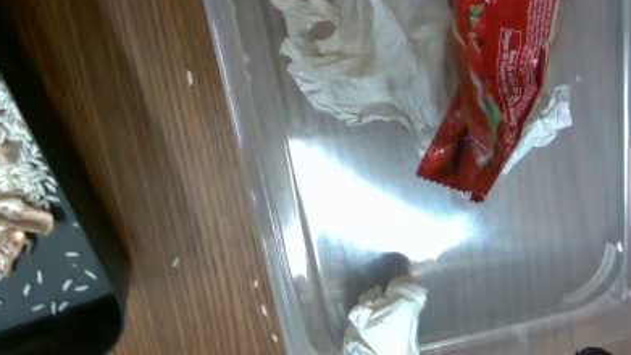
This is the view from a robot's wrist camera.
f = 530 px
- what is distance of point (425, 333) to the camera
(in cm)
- 27.8cm from the camera.
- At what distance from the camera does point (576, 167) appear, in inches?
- Close to 10.2in.
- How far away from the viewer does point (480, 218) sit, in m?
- Around 0.263m.
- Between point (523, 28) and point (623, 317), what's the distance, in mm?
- 197mm
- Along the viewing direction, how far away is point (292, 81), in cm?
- 23.5cm or so.
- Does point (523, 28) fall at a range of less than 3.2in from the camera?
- No
